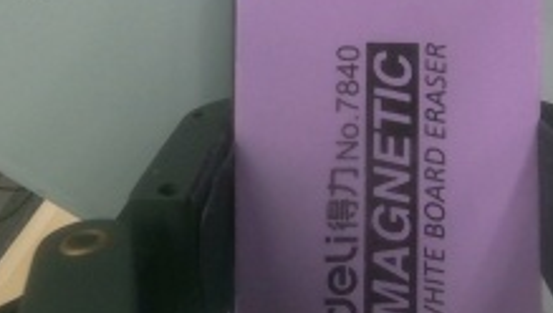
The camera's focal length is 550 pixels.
- Does point 428,1 sit beyond the 0.05 m mark from the camera? Yes or no?
- Yes.
- What distance separates point 364,238 from the camera? Roughly is fine.
- Approximately 0.09 m.
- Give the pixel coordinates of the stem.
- No stem in view.
